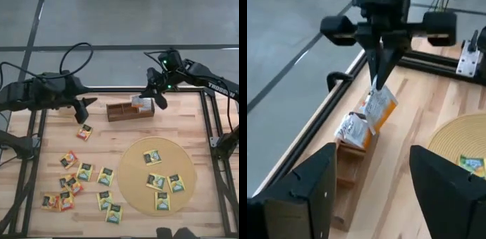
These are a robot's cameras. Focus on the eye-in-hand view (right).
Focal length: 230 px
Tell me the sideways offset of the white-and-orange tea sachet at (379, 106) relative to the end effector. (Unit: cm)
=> 3.0 cm right, roughly.
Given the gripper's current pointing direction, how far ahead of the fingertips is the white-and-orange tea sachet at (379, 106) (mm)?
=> 283 mm forward.
